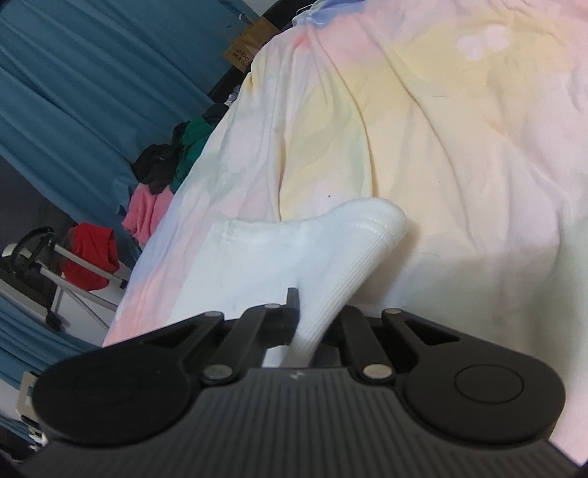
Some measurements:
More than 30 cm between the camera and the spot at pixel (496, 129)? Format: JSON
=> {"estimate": false}
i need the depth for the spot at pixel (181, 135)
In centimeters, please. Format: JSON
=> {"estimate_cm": 118.0}
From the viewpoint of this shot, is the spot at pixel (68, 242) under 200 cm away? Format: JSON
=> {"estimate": true}
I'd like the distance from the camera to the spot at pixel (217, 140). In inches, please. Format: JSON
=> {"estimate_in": 20.3}
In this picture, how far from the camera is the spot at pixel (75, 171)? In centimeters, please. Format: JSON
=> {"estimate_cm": 118.8}
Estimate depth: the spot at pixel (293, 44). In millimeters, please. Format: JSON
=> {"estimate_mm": 447}
